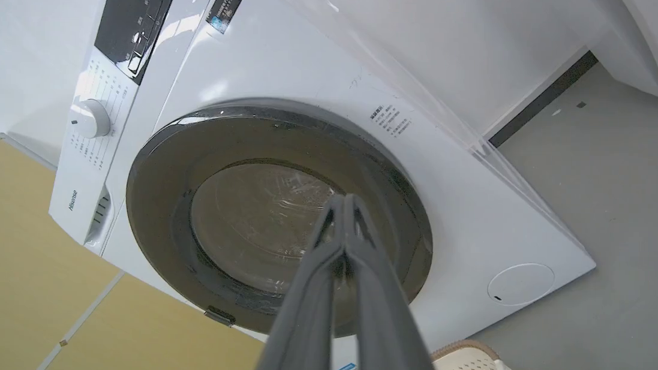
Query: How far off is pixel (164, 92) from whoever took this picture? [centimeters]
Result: 40.2 centimeters
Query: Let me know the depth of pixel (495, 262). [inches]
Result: 19.0 inches
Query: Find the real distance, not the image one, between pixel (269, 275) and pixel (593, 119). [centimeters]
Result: 83.1 centimeters
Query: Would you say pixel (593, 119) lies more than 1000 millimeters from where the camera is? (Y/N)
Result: N
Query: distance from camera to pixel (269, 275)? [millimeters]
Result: 612 millimeters
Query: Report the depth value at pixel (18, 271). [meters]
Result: 0.922 meters
